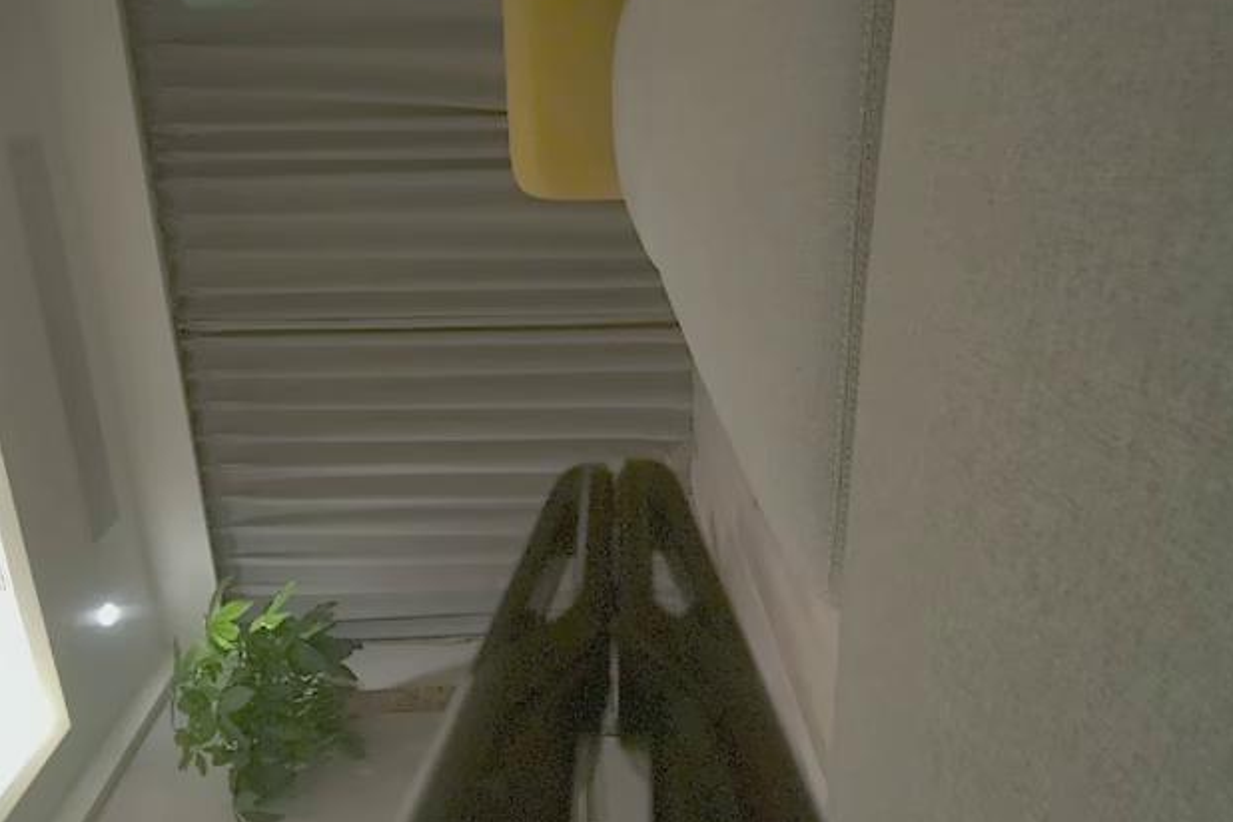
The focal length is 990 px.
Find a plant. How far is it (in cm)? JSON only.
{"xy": [262, 681], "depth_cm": 342.5}
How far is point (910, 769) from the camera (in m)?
0.338
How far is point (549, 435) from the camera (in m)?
4.062
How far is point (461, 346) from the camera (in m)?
3.907
